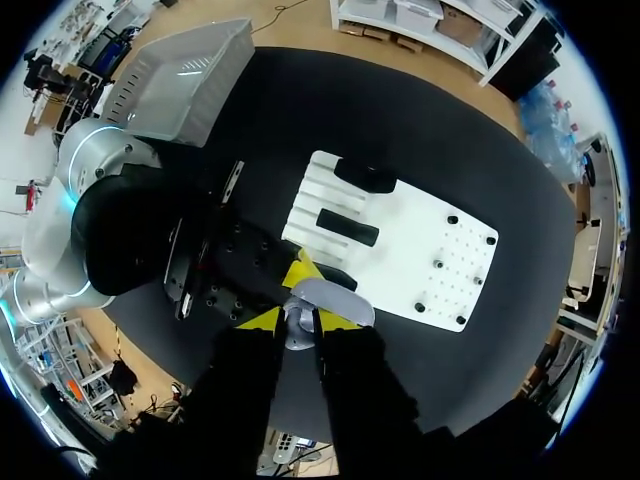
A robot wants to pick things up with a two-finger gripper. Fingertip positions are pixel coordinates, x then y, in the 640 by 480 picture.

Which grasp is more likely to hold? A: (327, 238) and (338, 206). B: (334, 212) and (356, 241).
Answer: A

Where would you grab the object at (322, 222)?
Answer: [[339, 244], [352, 210]]

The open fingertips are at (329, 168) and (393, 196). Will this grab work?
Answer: Yes

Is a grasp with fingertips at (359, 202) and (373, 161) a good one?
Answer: Yes

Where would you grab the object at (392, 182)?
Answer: [[356, 199], [368, 162]]

